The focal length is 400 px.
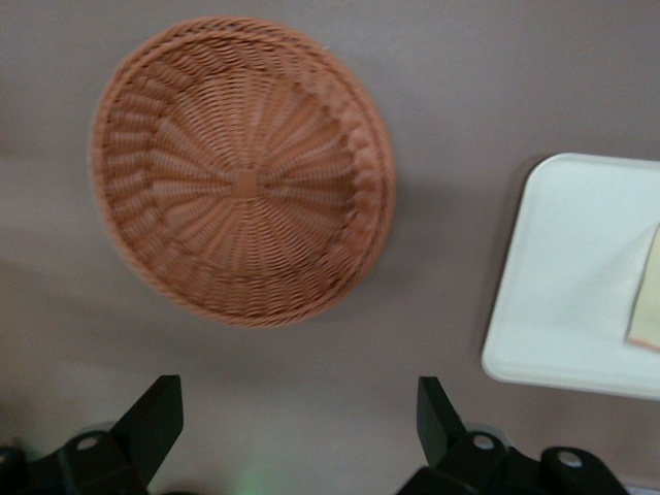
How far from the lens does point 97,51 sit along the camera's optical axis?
1.299 ft

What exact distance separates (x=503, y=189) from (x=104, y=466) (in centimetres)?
40.8

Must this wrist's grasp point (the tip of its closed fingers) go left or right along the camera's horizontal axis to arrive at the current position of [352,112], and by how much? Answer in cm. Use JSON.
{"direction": "right", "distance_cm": 2.9}

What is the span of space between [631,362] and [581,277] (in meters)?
0.130

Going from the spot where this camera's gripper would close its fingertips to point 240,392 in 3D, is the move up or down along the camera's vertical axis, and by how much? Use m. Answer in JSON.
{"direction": "down", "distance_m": 0.132}

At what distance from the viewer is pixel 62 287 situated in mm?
494

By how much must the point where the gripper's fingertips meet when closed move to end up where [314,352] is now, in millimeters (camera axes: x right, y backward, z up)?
(-11, -333, -71)

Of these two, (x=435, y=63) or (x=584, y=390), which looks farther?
(x=584, y=390)

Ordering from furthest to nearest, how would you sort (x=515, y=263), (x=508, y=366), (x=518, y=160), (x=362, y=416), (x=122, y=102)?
(x=362, y=416), (x=508, y=366), (x=515, y=263), (x=518, y=160), (x=122, y=102)

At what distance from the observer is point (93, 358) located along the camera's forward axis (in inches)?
20.77

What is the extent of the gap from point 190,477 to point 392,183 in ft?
1.734

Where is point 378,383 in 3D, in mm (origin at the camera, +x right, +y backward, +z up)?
(58, -504, -164)

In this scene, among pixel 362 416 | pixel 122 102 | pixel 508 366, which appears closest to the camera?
pixel 122 102

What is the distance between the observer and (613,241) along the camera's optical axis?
0.417 metres

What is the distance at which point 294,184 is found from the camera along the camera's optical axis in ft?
1.353

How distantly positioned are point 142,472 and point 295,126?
1.096 ft

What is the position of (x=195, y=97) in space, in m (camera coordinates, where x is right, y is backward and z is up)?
(-0.135, -0.392, 0.153)

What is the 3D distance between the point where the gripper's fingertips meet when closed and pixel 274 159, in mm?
286

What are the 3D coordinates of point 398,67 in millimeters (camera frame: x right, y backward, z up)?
(63, -379, 176)

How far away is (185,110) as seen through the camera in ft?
1.302

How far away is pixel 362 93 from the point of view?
1.097 ft

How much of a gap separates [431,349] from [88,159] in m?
0.446

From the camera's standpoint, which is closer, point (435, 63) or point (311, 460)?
point (435, 63)

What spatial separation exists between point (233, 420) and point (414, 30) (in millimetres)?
514

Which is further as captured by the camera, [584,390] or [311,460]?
[311,460]

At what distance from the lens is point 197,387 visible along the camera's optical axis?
0.530 m

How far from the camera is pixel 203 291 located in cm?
43.8
